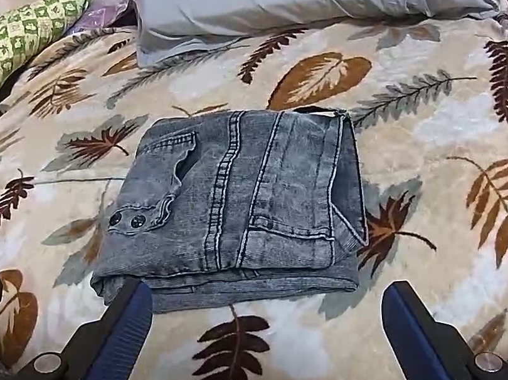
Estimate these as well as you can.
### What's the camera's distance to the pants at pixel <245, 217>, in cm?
~31.7 cm

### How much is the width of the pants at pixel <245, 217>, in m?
~0.238 m

